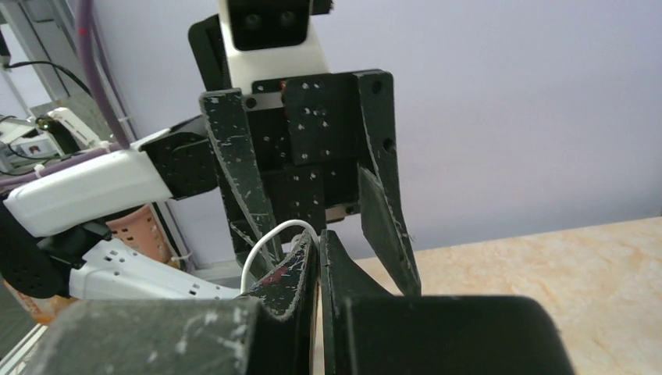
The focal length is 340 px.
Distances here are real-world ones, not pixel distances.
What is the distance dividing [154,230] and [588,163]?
0.872 meters

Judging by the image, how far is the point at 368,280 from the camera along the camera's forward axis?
0.292 feet

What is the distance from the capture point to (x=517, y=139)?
62.3cm

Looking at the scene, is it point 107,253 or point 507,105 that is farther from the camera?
point 507,105

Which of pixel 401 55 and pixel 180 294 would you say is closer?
pixel 180 294

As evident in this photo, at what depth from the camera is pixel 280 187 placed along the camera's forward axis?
0.200 meters

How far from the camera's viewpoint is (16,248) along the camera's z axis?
0.336 meters

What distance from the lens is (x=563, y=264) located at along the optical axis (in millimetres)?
573

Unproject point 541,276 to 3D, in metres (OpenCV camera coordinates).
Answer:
(0.353, 0.145, 0.562)

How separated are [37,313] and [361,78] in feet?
2.584

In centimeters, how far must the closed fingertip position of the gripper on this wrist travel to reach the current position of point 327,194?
7.1

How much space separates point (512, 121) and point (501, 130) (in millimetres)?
23

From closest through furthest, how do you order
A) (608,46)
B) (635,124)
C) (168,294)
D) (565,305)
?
1. (168,294)
2. (565,305)
3. (608,46)
4. (635,124)

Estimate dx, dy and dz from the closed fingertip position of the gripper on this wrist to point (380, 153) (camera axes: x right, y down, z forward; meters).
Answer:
(0.030, -0.040, 0.032)

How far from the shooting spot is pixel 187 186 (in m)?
0.294

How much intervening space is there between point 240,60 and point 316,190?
8.6 cm

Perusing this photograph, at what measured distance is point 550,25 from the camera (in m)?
0.540

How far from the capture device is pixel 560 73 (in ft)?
1.875

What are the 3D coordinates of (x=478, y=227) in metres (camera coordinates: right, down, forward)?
(0.310, 0.079, 0.705)

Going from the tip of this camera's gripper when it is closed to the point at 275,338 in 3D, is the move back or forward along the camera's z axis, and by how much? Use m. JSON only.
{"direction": "back", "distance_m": 0.111}

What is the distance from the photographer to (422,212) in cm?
69.5

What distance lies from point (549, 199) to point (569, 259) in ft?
0.466

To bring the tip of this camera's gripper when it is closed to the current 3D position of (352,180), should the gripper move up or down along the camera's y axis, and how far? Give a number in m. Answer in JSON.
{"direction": "up", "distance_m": 0.027}

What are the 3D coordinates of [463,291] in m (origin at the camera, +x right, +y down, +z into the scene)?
(0.224, 0.171, 0.569)

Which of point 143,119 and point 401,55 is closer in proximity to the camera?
point 401,55

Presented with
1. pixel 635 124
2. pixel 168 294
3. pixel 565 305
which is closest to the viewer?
pixel 168 294

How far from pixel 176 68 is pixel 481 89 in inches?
20.87
